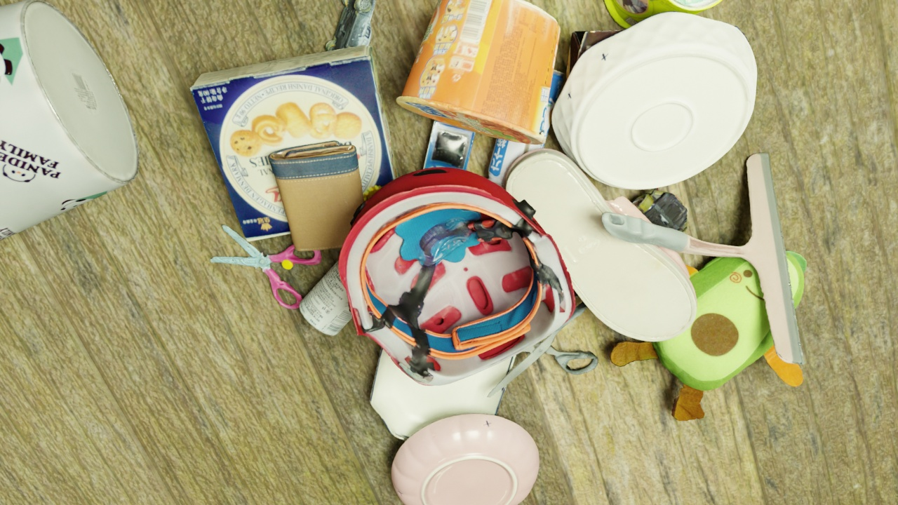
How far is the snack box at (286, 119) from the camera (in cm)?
68.9
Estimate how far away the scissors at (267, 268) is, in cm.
76.5
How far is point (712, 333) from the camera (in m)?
0.720
